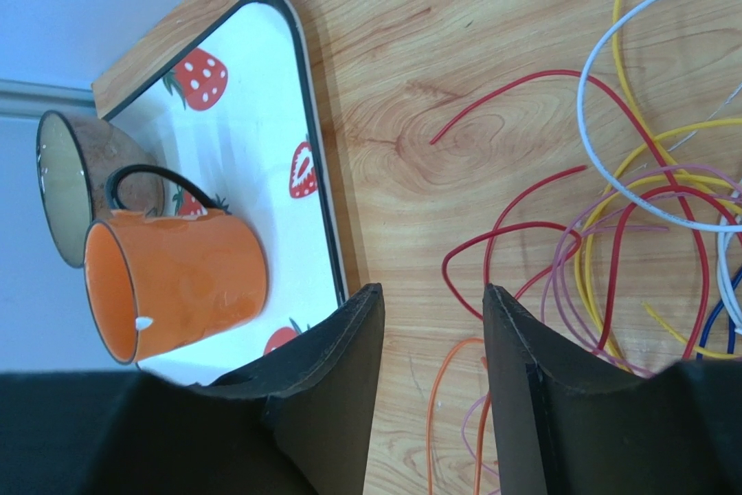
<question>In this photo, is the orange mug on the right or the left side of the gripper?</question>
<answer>left</answer>
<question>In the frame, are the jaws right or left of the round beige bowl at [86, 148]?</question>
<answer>right</answer>
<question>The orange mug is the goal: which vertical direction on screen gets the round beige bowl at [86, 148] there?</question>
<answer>down</answer>
